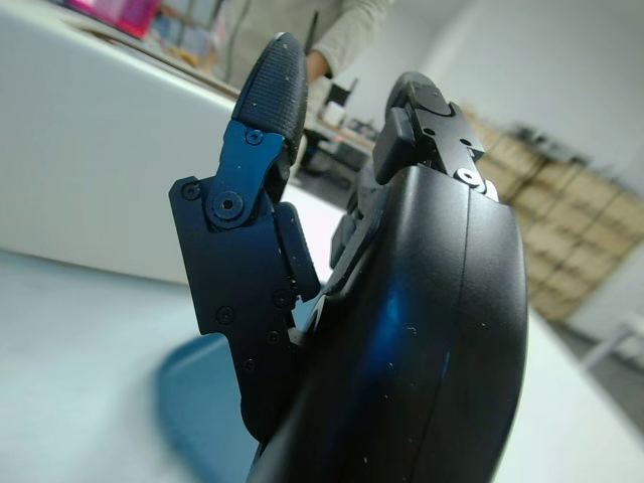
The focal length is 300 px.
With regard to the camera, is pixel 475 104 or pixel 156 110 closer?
pixel 156 110

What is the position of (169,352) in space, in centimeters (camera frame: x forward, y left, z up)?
(21.0, 10.0, -8.0)

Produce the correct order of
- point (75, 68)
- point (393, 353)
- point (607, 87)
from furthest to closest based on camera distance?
point (607, 87)
point (75, 68)
point (393, 353)

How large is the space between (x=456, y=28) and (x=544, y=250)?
250.5 cm

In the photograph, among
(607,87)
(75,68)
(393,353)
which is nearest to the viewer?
(393,353)

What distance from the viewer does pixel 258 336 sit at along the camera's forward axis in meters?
0.071

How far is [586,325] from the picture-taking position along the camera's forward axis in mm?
3303

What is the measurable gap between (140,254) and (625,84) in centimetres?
422.2

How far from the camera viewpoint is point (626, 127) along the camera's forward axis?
9.304 feet

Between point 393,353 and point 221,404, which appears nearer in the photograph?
point 393,353

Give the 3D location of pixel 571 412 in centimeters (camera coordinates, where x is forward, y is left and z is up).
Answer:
(42.2, -36.7, -24.9)

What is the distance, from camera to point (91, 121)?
0.179m

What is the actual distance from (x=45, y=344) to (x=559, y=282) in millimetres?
4268

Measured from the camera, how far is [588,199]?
117.51 inches

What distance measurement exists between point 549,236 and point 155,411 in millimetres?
3998

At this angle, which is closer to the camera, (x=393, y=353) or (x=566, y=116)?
(x=393, y=353)

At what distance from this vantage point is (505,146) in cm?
322.5

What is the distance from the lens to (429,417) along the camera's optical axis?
2.02 inches

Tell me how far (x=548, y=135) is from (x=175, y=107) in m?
3.919

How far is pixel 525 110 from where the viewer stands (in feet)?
10.051

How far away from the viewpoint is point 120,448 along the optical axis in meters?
0.155

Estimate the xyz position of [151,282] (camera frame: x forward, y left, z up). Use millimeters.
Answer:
(252, 135, -37)

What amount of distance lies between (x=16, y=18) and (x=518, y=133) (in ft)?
12.792
